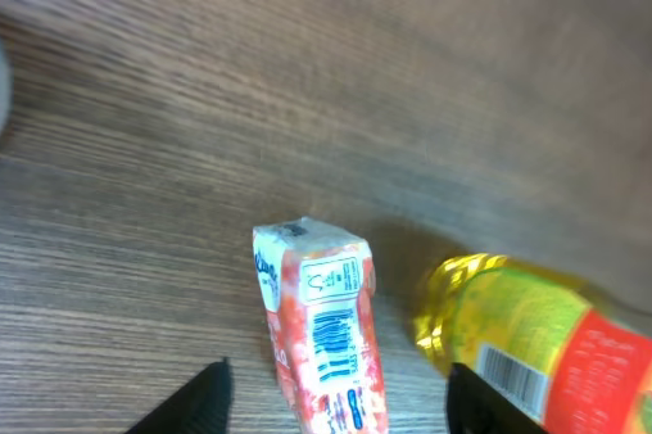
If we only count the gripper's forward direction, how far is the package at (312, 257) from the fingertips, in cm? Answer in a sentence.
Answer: In the pointing direction, the distance still to close between the jaws and the package at (312, 257) is 3.2 cm.
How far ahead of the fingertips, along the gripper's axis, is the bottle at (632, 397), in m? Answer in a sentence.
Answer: The gripper's remaining advance to be level with the bottle at (632, 397) is 0.011 m.
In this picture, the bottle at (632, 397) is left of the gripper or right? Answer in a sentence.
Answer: From the hand's current position, the bottle at (632, 397) is to the right.
